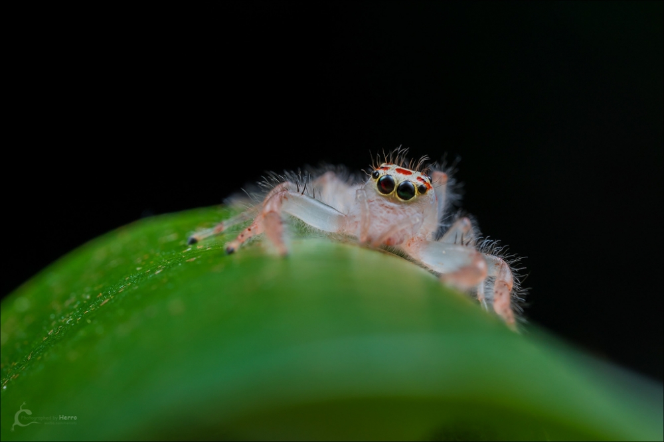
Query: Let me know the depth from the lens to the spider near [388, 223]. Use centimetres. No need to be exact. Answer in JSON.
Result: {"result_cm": 3}
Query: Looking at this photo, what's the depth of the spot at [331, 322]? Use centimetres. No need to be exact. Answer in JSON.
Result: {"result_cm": 2}
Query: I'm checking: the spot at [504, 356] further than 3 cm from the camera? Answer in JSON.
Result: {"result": false}
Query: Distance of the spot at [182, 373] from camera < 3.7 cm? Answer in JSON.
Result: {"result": true}
